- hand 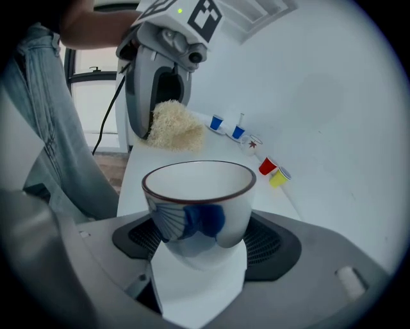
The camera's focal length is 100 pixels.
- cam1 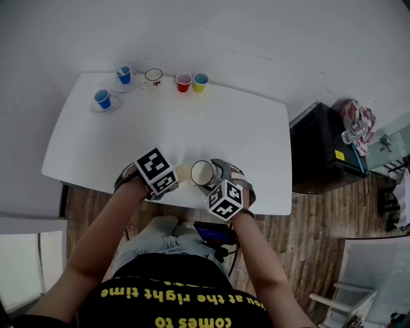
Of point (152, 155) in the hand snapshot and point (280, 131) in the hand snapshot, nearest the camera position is point (152, 155) in the hand snapshot.
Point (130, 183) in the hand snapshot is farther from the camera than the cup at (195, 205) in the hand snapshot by 14.7 centimetres.
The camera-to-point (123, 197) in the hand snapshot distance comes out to 15.8 centimetres.
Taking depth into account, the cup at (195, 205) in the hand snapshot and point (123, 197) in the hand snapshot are 20.9 centimetres apart.
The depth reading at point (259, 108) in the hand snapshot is 52.6 centimetres.
